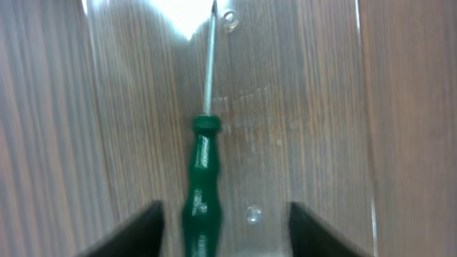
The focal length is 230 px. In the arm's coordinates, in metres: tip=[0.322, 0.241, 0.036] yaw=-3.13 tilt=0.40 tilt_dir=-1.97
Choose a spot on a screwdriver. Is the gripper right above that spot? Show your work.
Screwdriver: pixel (202, 210)
Spot straight below the gripper: (215, 185)
Error right in the picture ~ -0.008 m
Error up in the picture ~ -0.011 m
Picture right, in the arm's axes = (cos(yaw), sin(yaw)) = (cos(-3.13), sin(-3.13)) = (-1.000, -0.012)
Picture up, in the arm's axes = (-sin(yaw), cos(yaw)) = (0.012, -1.000)
Move = error right * picture right + error up * picture up = -0.008 * (-1.000, -0.012) + (-0.011) * (0.012, -1.000) = (0.008, 0.011) m
Target = tip + move = (0.322, 0.241) + (0.008, 0.011) = (0.330, 0.252) m
Distance to move = sqrt(0.008**2 + 0.011**2) = 0.014 m
Lined up (within 0.02 m)? 0.014 < 0.02, so yes
